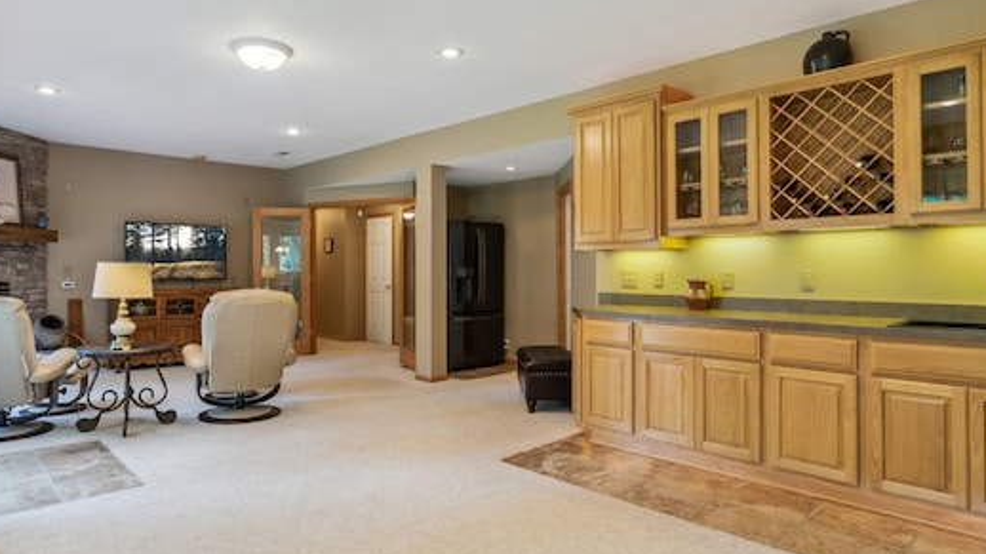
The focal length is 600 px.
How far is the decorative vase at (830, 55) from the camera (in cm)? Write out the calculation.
Opposite edges: (803, 56), (853, 56)
Physical span ≈ 28.8 cm
Apparent span = 853 − 803 = 50 px
Distance = focal length × physical span / apparent span = 600 × 28.8 / 50 = 345.6 cm
